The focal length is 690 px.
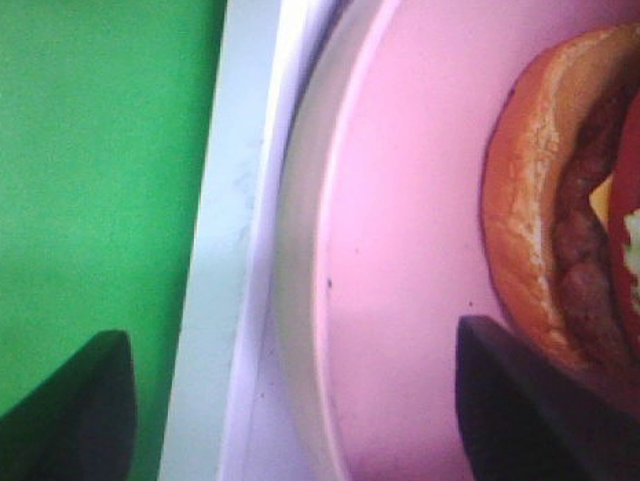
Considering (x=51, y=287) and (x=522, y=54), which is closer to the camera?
(x=51, y=287)

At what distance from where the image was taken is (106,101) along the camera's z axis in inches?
7.26

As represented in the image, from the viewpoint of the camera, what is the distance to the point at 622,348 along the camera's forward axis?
0.210 m

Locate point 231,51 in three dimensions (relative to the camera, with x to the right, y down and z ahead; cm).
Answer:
(-2.3, -5.0, 17.9)

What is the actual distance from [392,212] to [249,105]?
5.4 centimetres

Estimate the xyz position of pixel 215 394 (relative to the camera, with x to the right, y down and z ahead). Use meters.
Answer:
(-0.027, 0.039, 0.177)

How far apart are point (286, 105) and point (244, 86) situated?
0.014m

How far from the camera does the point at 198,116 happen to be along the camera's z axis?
204 mm

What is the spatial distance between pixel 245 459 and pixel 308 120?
0.088 m

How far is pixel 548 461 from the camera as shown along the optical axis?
9.4 cm

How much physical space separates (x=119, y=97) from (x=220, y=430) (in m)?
0.093

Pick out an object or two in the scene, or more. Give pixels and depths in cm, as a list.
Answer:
- burger [598, 196]: 18.9 cm
- pink plate [398, 232]: 20.1 cm
- green cloth [14, 93]: 16.8 cm

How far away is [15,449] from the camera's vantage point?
73 millimetres

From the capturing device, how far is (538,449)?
0.096m

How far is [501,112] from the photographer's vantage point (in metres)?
0.220

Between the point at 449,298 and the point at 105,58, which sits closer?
the point at 105,58

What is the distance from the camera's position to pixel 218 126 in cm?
18.3
